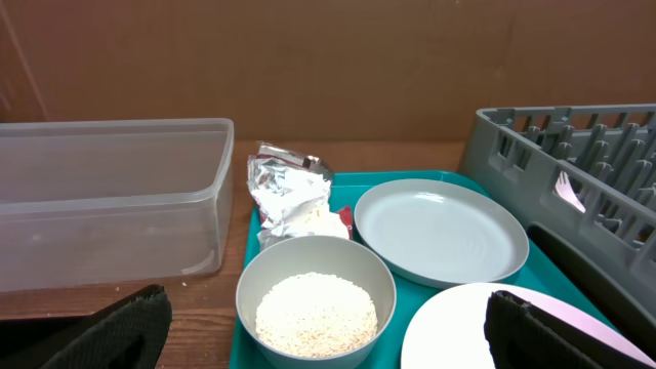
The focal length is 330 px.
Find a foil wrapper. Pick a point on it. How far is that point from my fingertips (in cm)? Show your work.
Where the fingertips would meet: at (326, 303), depth ≈ 9.5 cm
Foil wrapper: at (290, 177), depth ≈ 38.8 cm
Ahead = object depth - fingertip depth = 38.8 - 9.5 = 29.3 cm
Right of the fingertips ≈ -4.5 cm
Down from the fingertips ≈ -4.3 cm
Distance = sqrt(ahead^2 + right^2 + down^2) = sqrt(29.3^2 + (-4.5)^2 + (-4.3)^2) = 30.0 cm
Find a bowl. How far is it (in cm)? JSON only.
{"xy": [320, 254], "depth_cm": 30.3}
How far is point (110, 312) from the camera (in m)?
0.073
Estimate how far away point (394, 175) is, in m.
0.479
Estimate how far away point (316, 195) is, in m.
0.368
